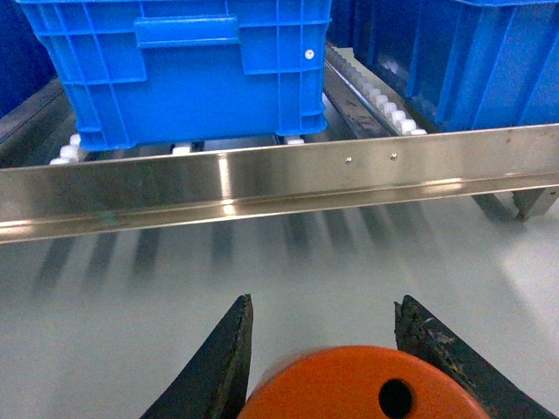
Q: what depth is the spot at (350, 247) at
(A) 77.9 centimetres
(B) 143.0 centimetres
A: A
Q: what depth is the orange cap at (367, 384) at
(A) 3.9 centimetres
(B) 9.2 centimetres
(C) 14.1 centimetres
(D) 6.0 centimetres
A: D
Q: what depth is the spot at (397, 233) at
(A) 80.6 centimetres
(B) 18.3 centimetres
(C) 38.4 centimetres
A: A
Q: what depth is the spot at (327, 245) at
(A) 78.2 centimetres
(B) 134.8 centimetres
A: A
